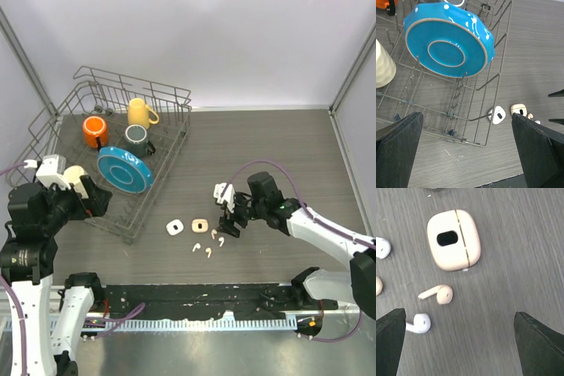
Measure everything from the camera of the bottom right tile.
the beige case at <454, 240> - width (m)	0.04
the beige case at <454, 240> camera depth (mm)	208
